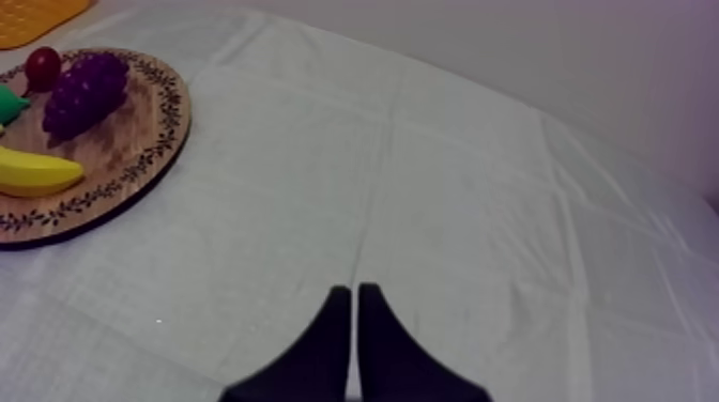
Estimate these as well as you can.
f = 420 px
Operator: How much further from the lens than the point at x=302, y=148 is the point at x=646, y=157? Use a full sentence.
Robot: Along the depth axis, the point at x=646, y=157 lies beyond the point at x=302, y=148 by 20.9 centimetres.
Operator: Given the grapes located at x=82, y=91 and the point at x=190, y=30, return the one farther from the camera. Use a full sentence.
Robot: For the grapes located at x=82, y=91 versus the point at x=190, y=30, the deeper object is the point at x=190, y=30.
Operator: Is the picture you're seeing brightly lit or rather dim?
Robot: Rather dim.
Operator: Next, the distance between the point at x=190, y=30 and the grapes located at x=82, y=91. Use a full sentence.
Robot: The Euclidean distance from the point at x=190, y=30 to the grapes located at x=82, y=91 measures 24.8 centimetres.
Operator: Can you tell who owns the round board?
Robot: No, I can't tell from the photo.
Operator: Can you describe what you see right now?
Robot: My dark gripper is over a table covered with a creased white cloth, with a round wooden board holding toy-like fruit at the left.
